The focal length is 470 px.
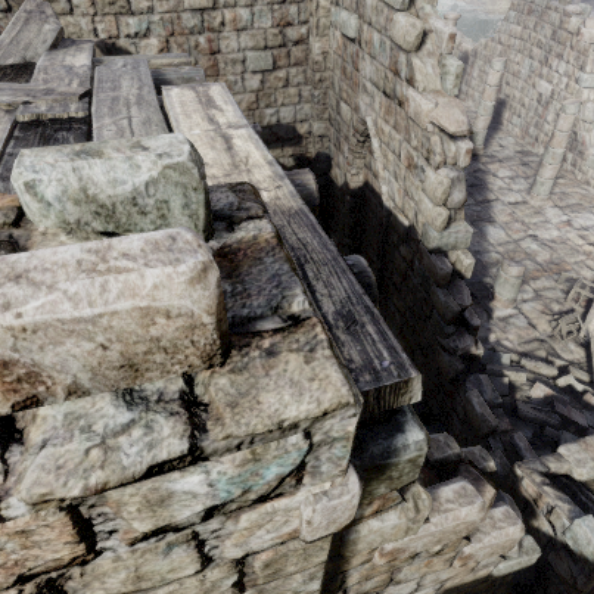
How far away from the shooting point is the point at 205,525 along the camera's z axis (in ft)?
4.68

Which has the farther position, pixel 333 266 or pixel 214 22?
pixel 214 22

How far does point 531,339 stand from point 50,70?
10.2m

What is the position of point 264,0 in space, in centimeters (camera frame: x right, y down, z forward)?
(-63, -598, 940)

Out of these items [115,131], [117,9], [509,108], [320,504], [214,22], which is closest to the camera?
[320,504]

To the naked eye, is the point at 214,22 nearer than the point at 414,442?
No

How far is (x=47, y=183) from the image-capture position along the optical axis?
145cm

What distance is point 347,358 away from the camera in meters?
2.10

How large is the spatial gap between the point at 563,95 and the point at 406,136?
12.0 metres

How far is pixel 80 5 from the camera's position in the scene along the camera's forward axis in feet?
28.4

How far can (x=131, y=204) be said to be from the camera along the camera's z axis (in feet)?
5.13

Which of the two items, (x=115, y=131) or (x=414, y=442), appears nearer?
(x=414, y=442)

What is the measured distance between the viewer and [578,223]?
14.0 metres

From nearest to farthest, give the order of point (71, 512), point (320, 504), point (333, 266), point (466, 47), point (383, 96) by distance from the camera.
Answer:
point (71, 512)
point (320, 504)
point (333, 266)
point (383, 96)
point (466, 47)

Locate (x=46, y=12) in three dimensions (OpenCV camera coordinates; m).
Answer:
(-3.95, -4.53, 7.64)

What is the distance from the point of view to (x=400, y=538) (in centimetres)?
300

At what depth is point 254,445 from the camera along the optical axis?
122 cm

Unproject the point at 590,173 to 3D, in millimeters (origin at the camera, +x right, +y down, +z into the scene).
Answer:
(10092, -4252, 15422)

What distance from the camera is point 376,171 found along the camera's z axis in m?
9.45

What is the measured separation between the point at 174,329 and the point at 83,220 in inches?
24.1

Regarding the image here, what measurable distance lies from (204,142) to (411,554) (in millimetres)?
3519

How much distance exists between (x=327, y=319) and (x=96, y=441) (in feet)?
4.28

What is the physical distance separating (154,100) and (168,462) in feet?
16.0
